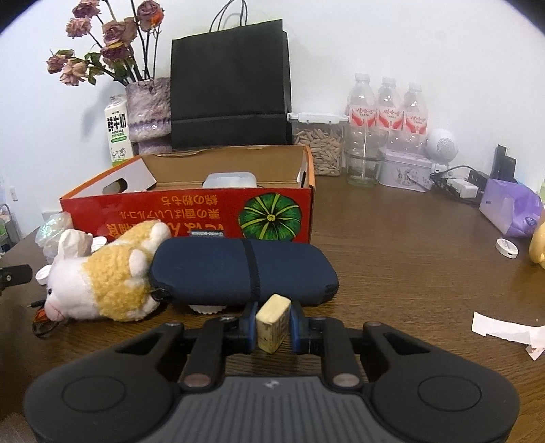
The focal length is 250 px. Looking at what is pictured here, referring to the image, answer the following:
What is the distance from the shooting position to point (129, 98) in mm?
453

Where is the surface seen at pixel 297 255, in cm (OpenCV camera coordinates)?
(1.9, 0.8, 20.3)

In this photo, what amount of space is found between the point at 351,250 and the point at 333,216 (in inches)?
3.32

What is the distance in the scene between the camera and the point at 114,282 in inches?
5.93

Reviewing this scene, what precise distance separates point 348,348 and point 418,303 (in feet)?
0.52

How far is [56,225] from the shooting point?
0.751ft

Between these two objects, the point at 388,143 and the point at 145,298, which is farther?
the point at 388,143

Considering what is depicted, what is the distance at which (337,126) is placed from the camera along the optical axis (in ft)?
1.45

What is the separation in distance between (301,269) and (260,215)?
0.08m

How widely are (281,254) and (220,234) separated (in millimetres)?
84

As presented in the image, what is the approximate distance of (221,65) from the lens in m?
0.41

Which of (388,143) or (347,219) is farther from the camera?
(388,143)

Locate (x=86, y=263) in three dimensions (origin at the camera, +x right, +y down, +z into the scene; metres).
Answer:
(-0.144, 0.014, 0.156)

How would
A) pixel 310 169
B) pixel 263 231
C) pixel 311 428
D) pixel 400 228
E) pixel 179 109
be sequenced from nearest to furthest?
1. pixel 311 428
2. pixel 263 231
3. pixel 310 169
4. pixel 400 228
5. pixel 179 109

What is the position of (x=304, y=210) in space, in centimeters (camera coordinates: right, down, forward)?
(2.9, -3.3, 23.2)

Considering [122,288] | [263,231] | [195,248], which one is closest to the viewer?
[122,288]

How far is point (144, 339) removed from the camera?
0.07m

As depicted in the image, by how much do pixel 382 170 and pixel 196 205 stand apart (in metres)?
0.37

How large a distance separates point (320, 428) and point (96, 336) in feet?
0.66

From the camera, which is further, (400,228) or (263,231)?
(400,228)

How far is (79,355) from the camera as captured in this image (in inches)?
5.63

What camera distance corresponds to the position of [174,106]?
1.523 feet

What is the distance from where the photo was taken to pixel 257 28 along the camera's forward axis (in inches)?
13.91
